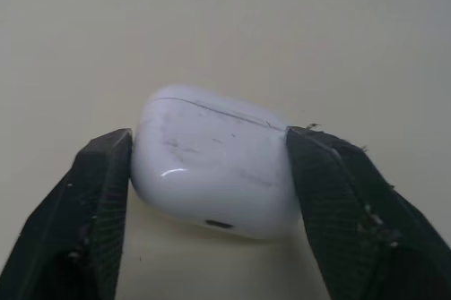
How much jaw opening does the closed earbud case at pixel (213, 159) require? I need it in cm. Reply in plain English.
The width across the closed earbud case at pixel (213, 159) works out to 4.3 centimeters.
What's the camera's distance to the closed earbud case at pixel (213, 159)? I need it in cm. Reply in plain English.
The closed earbud case at pixel (213, 159) lies at roughly 9.1 centimeters from the camera.
